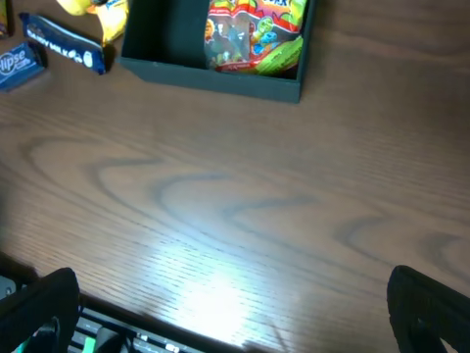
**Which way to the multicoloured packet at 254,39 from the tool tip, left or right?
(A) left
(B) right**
(B) right

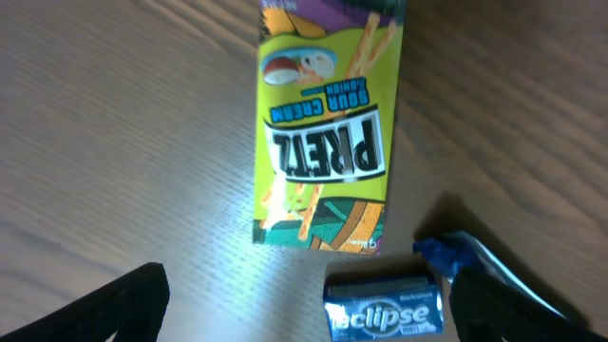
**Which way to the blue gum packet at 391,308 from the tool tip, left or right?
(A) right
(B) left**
(A) right

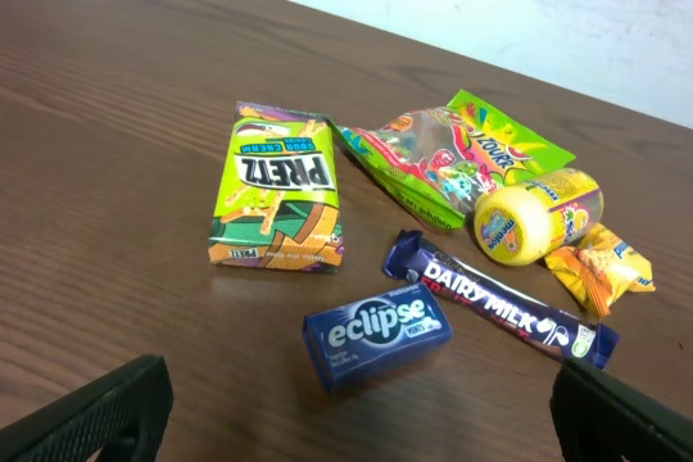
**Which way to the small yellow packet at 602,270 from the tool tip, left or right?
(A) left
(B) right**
(B) right

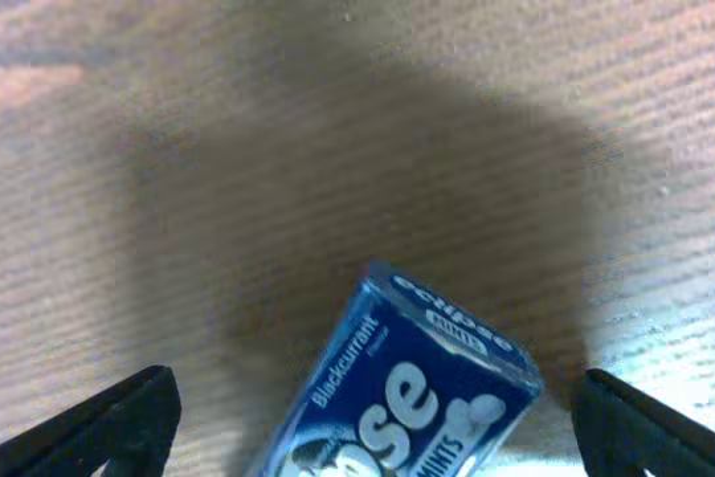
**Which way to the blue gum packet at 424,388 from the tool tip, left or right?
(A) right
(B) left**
(A) right

